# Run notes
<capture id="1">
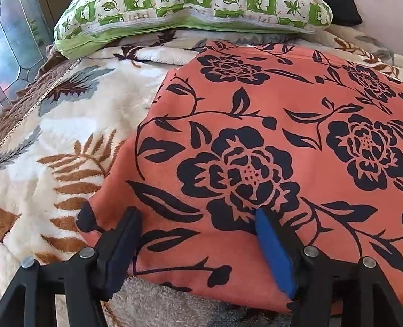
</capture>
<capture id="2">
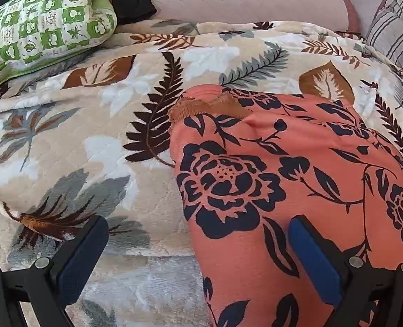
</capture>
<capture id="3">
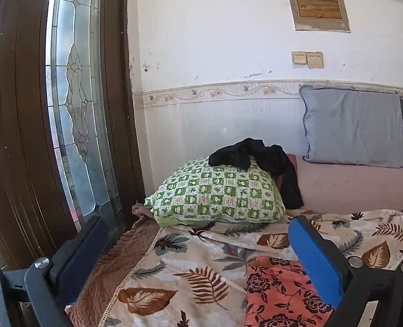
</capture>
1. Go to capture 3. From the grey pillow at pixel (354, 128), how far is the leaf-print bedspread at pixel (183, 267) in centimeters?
93.6
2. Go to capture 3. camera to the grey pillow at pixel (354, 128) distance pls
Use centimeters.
80.7
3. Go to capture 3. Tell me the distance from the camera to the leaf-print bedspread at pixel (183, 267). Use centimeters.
61.0
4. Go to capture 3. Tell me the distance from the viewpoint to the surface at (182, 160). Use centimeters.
134.3
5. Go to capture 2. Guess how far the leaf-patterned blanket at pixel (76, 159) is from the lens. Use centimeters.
20.2
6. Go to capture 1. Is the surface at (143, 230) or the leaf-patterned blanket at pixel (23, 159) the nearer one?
surface at (143, 230)
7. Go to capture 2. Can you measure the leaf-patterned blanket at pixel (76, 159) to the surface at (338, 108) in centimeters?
30.7
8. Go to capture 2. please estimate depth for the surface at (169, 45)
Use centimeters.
37.8
